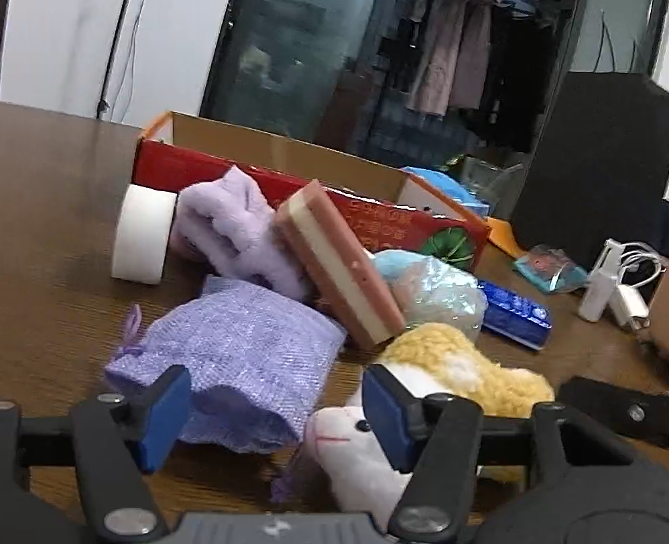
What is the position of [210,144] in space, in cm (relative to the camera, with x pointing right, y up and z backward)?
(-14.7, 15.3, -57.7)

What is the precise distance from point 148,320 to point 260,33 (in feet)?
6.599

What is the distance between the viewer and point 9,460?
0.220 ft

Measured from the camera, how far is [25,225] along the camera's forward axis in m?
0.313

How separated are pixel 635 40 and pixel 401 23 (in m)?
1.599

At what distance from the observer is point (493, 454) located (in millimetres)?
101

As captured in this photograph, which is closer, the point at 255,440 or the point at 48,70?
the point at 255,440

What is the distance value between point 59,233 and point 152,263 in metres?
0.100

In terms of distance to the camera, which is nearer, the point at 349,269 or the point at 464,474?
the point at 464,474

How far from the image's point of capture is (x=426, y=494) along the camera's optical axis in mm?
71

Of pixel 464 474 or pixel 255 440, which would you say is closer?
pixel 464 474

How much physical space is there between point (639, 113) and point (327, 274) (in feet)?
1.861

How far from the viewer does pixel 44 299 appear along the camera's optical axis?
243mm

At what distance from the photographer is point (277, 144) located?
0.598 meters

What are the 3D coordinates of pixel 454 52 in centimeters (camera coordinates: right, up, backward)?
(82.3, 142.7, -302.7)

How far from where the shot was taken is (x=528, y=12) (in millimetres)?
3065

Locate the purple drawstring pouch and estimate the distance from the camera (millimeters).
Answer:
(234, 348), 195 millimeters

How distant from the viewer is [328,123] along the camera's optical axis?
1.905 metres
